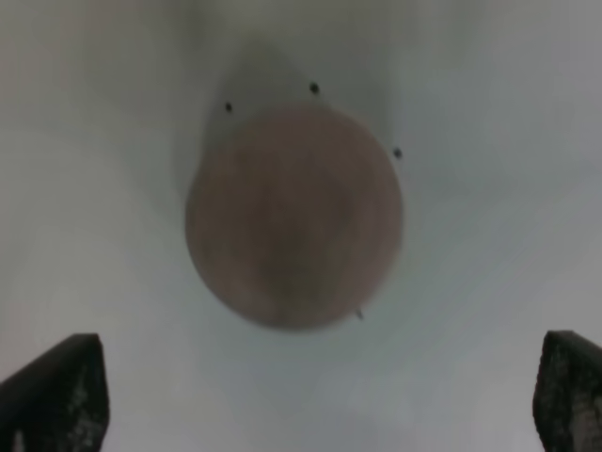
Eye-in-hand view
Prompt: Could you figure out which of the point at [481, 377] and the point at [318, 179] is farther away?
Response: The point at [481, 377]

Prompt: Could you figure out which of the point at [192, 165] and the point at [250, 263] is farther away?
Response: The point at [192, 165]

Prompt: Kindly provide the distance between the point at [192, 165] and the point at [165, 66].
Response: Approx. 3.5 cm

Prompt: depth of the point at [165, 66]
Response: Approx. 19.6 cm

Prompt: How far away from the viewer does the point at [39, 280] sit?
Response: Approx. 20.8 cm

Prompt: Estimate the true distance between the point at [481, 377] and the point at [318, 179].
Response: Approx. 10.5 cm

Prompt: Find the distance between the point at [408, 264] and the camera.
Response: Approx. 20.3 cm

